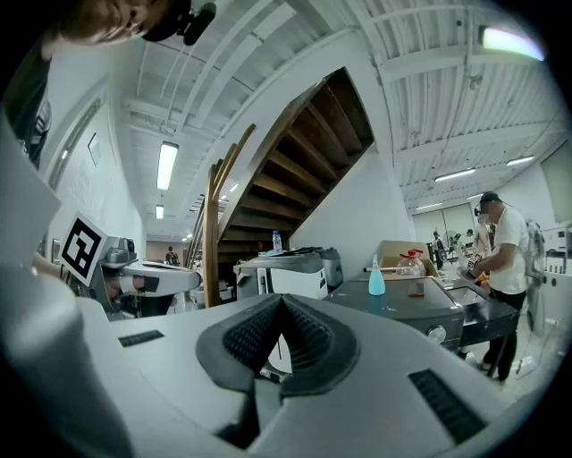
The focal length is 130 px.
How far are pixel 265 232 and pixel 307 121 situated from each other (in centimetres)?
161.5

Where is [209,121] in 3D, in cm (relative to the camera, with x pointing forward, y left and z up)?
(123.2, 91.3, 124.6)

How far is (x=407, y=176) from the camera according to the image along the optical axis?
2.646 meters

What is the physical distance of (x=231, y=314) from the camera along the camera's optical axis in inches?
2.62

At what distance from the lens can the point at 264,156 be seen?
1.091 metres

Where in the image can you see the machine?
[420, 308]

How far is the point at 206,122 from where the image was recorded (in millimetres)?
1232

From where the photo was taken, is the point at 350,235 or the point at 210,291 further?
the point at 350,235

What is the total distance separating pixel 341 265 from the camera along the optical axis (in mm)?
1826

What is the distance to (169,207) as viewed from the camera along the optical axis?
9.907 ft

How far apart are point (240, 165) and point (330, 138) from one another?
1.238 meters

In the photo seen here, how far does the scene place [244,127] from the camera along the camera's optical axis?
1194 mm

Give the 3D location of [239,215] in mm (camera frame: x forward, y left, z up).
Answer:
(1578, 574, 132)

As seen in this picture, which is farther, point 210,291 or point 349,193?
point 349,193

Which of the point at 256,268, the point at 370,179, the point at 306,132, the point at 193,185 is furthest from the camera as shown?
the point at 193,185

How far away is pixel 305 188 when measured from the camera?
1.797m

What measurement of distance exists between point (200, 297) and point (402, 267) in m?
2.354

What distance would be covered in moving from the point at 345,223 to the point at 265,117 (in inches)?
65.14
